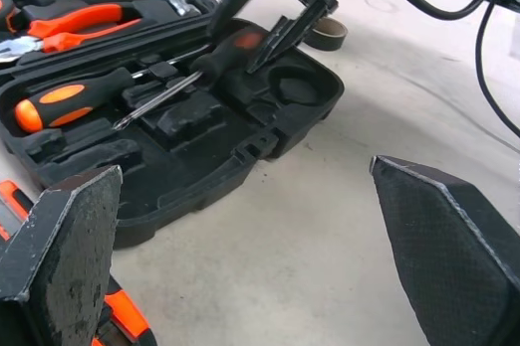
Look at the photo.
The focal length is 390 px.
In a list sorted by increasing x-coordinate, would an object exactly at the image centre come after or before the black-and-orange handle near column 56, row 106?
after

Turned upside down by a half turn, would the image show the black-and-orange handle near column 56, row 106 in its left half?
no

To make the centring error on the orange handle near column 91, row 16 worse, should the camera be rotated left or right?
right

